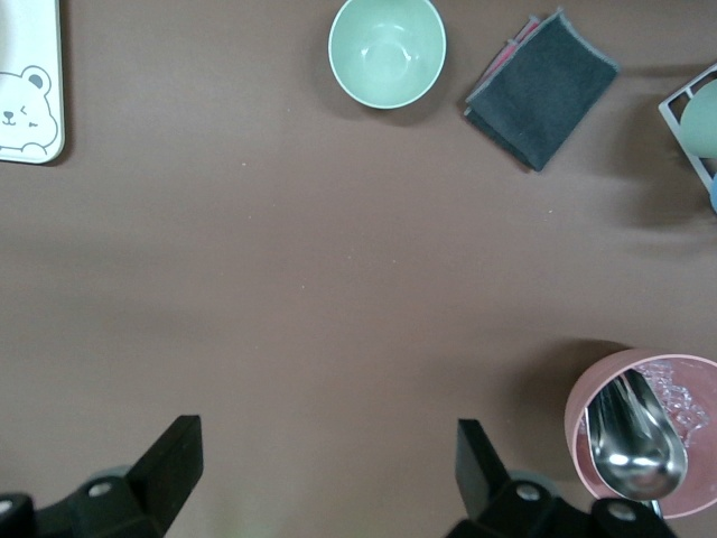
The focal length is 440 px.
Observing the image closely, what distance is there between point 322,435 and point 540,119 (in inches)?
18.59

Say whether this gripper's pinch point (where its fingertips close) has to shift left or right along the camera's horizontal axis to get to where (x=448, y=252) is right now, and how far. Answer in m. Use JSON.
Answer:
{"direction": "right", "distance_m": 0.117}

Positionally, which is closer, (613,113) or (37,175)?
(613,113)

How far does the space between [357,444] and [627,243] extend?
1.383 ft

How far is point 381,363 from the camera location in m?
0.554

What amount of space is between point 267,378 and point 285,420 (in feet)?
0.208

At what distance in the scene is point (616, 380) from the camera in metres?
0.499

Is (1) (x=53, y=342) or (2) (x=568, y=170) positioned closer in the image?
(2) (x=568, y=170)

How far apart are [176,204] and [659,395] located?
2.050 ft

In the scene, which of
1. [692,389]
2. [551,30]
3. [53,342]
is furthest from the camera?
[53,342]

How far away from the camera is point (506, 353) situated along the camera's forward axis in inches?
21.47

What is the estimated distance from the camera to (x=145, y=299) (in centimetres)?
55.3

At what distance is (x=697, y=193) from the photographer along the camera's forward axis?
0.502 m

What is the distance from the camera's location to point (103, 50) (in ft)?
1.643

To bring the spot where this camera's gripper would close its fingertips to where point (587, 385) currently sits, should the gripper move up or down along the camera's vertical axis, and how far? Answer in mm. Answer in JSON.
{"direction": "down", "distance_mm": 67}

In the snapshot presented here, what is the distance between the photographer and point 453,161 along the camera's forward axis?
507 millimetres

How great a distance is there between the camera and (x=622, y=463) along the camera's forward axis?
498 mm

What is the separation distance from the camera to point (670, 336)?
1.751 ft

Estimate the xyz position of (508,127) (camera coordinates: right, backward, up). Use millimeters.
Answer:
(165, -485, 161)

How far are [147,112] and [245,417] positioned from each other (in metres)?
0.402

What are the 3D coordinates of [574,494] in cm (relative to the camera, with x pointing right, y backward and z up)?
(28.5, -57.6, -30.0)

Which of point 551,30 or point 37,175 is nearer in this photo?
point 551,30

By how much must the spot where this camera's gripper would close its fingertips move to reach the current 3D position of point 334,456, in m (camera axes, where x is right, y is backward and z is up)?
(-0.025, -0.415, -0.190)

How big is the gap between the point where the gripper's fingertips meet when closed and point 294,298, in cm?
38.8

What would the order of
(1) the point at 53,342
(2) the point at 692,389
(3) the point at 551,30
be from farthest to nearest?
(1) the point at 53,342
(2) the point at 692,389
(3) the point at 551,30

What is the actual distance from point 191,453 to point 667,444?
55.9 cm

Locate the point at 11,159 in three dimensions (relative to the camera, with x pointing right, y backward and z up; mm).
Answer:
(-428, -526, 136)
